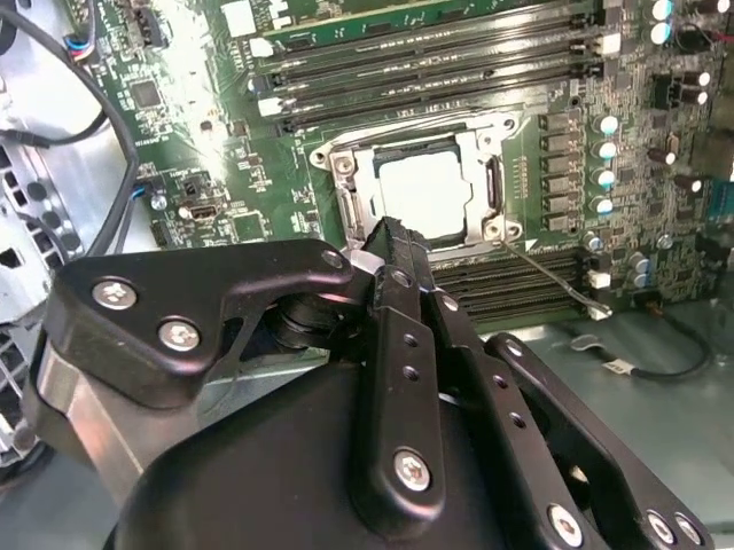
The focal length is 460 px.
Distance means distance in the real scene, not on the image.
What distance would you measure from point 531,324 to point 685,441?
9.7cm

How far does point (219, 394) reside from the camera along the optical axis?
0.268 m

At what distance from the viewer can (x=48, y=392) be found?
0.071m

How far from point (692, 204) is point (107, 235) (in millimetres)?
289

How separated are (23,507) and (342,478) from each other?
23.9 cm

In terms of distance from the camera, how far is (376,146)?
0.721 ft

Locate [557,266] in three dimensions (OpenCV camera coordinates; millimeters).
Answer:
(107, -4, 251)

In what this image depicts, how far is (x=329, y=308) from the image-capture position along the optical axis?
110 millimetres

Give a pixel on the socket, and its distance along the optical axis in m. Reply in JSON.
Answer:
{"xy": [490, 187], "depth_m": 0.229}

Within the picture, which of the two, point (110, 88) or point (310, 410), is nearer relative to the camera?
point (310, 410)

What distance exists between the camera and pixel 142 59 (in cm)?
20.8

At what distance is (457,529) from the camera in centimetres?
6.4

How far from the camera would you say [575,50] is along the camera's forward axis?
0.657ft

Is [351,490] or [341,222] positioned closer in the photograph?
[351,490]

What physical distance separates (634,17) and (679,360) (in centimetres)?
16.3

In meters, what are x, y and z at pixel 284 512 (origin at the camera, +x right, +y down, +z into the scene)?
(-0.010, 0.030, 0.056)

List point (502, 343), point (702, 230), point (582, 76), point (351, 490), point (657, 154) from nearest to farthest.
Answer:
point (351, 490), point (502, 343), point (582, 76), point (657, 154), point (702, 230)

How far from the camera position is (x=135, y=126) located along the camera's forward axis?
22.1 centimetres
